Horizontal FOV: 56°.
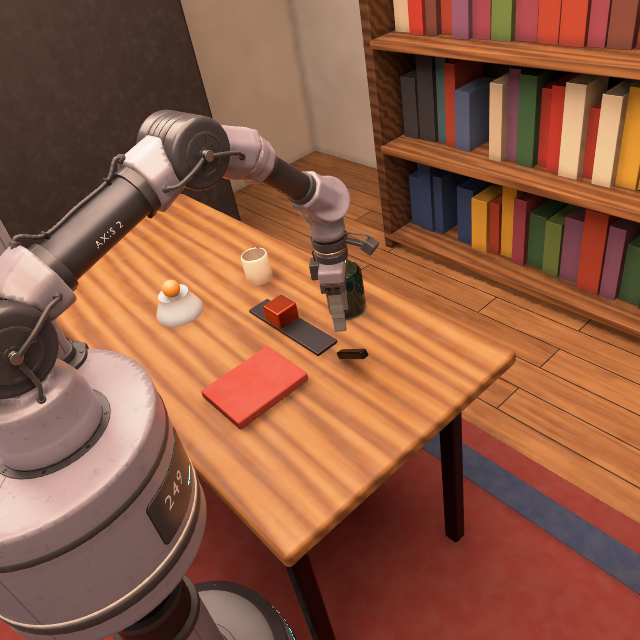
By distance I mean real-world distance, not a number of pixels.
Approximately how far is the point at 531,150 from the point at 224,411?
5.333 feet

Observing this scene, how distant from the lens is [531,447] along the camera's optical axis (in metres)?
1.911

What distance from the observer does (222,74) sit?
341.7cm

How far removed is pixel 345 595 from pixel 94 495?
1.104 metres

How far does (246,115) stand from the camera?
11.892 ft

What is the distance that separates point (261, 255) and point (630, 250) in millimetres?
1380

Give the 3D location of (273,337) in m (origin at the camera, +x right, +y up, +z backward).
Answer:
(-0.107, -0.040, -1.373)

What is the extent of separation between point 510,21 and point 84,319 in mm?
1668

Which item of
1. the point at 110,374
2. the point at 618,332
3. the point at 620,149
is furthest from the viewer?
the point at 618,332

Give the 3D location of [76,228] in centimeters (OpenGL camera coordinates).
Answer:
(-29.5, 11.1, -72.4)

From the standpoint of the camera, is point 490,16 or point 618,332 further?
point 618,332

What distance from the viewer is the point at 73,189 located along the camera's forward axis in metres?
2.363

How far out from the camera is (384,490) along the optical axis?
1.851 m

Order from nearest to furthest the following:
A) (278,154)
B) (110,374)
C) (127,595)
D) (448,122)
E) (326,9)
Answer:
(127,595), (110,374), (448,122), (326,9), (278,154)

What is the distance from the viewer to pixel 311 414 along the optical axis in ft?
3.827

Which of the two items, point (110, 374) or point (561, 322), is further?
point (561, 322)

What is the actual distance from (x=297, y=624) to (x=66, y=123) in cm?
191.0

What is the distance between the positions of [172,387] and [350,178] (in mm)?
2623

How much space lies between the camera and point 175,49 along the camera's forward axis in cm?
242.0

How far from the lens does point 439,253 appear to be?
2.713 metres

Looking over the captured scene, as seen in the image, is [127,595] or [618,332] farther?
[618,332]

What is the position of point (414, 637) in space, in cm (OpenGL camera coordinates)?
(23.7, -79.8, -150.0)

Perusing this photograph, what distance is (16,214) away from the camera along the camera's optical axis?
7.408 feet
